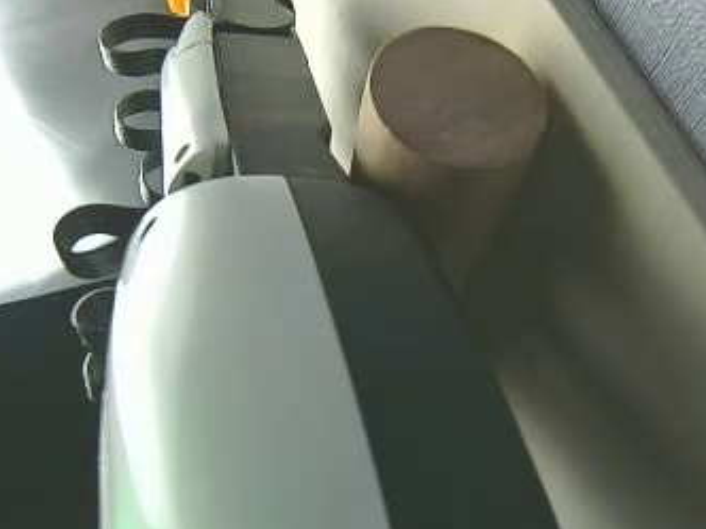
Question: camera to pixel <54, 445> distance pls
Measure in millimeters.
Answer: 549 millimeters

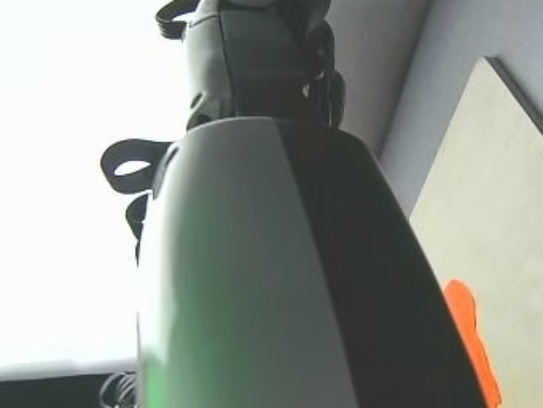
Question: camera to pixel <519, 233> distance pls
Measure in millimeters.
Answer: 222 millimeters

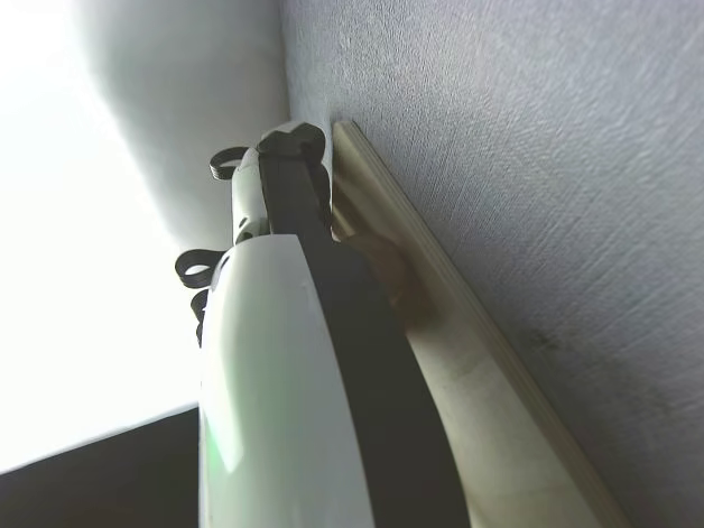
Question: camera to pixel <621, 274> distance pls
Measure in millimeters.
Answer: 59 millimeters

